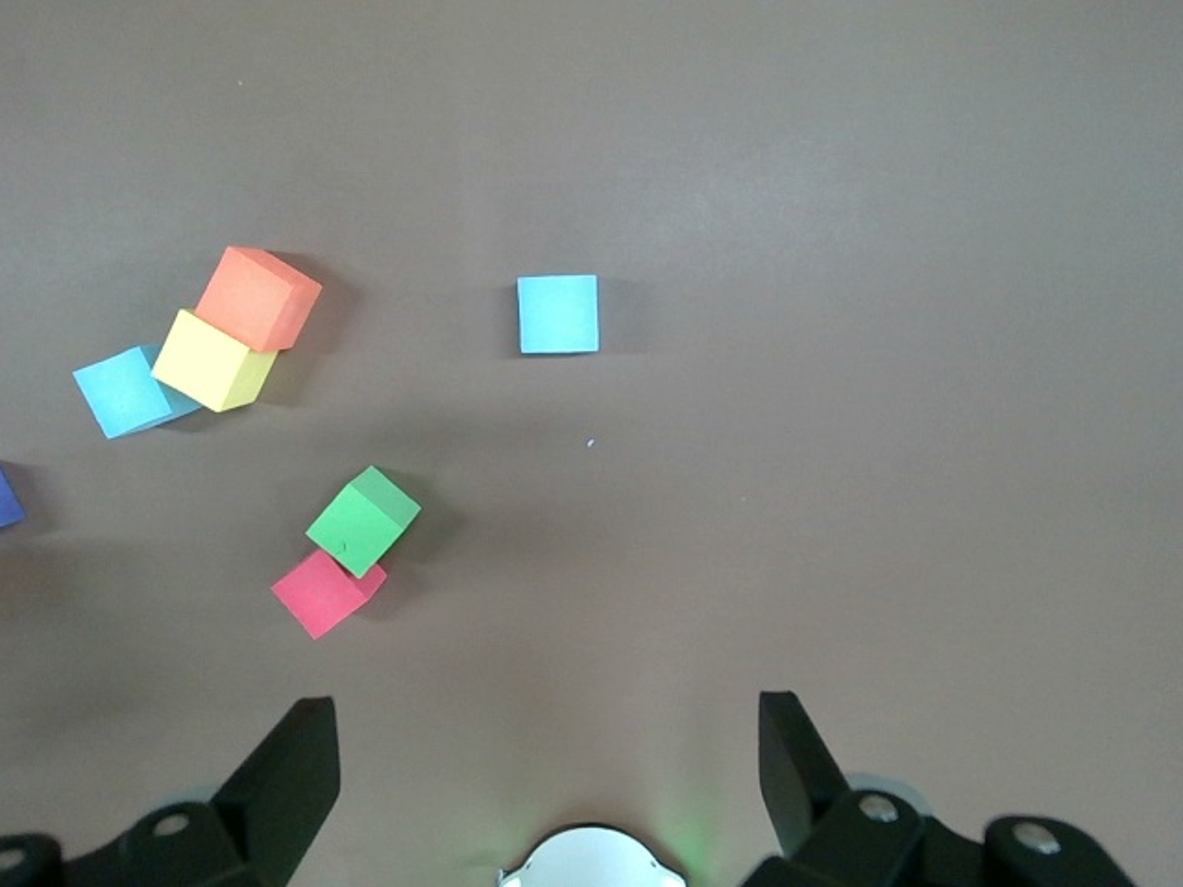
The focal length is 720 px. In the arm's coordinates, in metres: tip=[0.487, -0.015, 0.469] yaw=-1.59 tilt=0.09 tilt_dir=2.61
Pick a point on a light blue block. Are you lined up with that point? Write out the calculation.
Light blue block: pixel (557, 305)
Going straight down, the gripper lands at: (600, 411)
Error right in the image: about -0.031 m
Error up in the image: about 0.091 m
Image right, in the arm's axes = (cos(yaw), sin(yaw)) = (cos(-1.59), sin(-1.59)) = (-0.019, -1.000)
Image up, in the arm's axes = (-sin(yaw), cos(yaw)) = (1.000, -0.019)
Move = error right * image right + error up * image up = -0.031 * (-0.019, -1.000) + 0.091 * (1.000, -0.019) = (0.092, 0.029) m
Goal = tip + move = (0.487, -0.015) + (0.092, 0.029) = (0.579, 0.014) m
Distance to move = sqrt(0.092^2 + 0.029^2) = 0.096 m
Lined up (within 0.02 m)? 0.096 >= 0.02, so no
